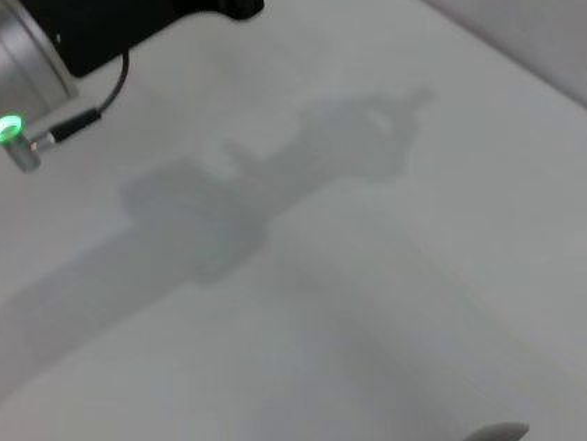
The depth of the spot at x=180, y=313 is 0.473 meters.
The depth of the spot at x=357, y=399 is 0.426 meters.
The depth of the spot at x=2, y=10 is 0.340 meters.
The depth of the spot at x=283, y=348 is 0.451 meters.
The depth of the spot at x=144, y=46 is 0.629 meters.
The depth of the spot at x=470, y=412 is 0.415 meters.
